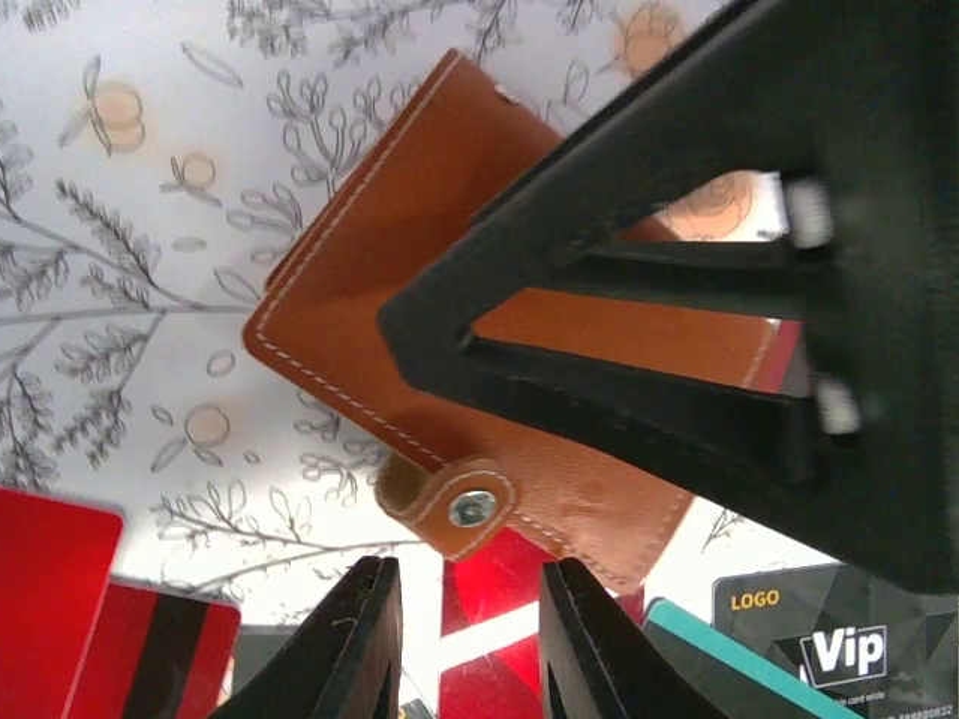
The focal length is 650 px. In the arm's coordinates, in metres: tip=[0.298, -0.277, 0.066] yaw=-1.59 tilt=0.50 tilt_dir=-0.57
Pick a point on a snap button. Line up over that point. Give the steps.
Snap button: at (474, 505)
Spot straight below the gripper: (426, 530)
Error right in the image ≈ 0.010 m
Error up in the image ≈ 0.004 m
Image right, in the arm's axes = (cos(yaw), sin(yaw)) = (cos(-1.59), sin(-1.59)) = (-0.019, -1.000)
Image up, in the arm's axes = (-sin(yaw), cos(yaw)) = (1.000, -0.019)
Move = error right × image right + error up × image up = 0.010 × (-0.019, -1.000) + 0.004 × (1.000, -0.019) = (0.004, -0.010) m
Target = tip + move = (0.298, -0.277) + (0.004, -0.010) = (0.302, -0.287) m
Distance to move = √(0.004² + (-0.010)²) = 0.011 m
Already lined up (within 0.02 m)? 0.011 < 0.02, so yes
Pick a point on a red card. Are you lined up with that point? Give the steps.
Red card: at (165, 635)
Spot straight below the gripper: (426, 530)
Error right in the image ≈ -0.053 m
Error up in the image ≈ -0.025 m
Image right, in the arm's axes = (cos(yaw), sin(yaw)) = (cos(-1.59), sin(-1.59)) = (-0.019, -1.000)
Image up, in the arm's axes = (-sin(yaw), cos(yaw)) = (1.000, -0.019)
Move = error right × image right + error up × image up = -0.053 × (-0.019, -1.000) + (-0.025) × (1.000, -0.019) = (-0.024, 0.053) m
Target = tip + move = (0.298, -0.277) + (-0.024, 0.053) = (0.274, -0.224) m
Distance to move = √((-0.024)² + 0.053²) = 0.058 m
Lined up (within 0.02 m)? 0.058 ≥ 0.02, so no
